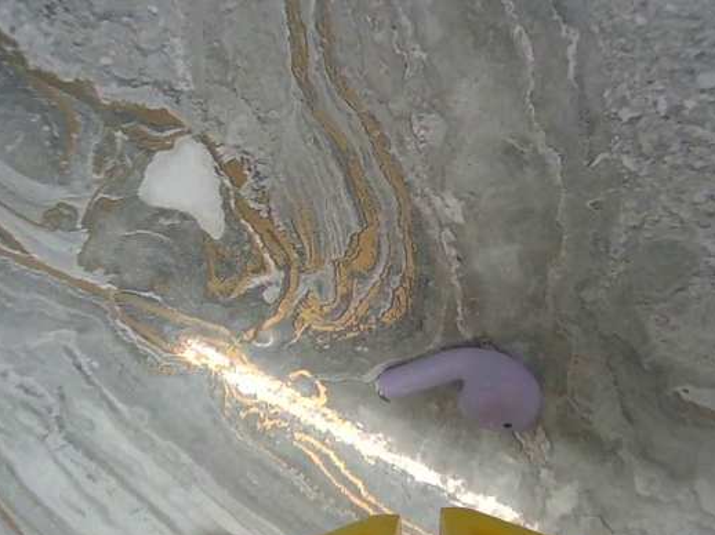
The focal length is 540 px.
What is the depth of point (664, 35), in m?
0.090
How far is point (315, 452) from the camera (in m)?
0.125
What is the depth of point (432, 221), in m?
0.106
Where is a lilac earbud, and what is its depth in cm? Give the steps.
Location: (500, 399)
Edges: (402, 364), (540, 403)
Span in the image = √((540 − 402)² + (403 − 364)²) = 143 px
Physical span ≈ 3.0 cm
Distance = focal length × physical span / span in the image = 540 × 3.0 / 143 = 11.3 cm
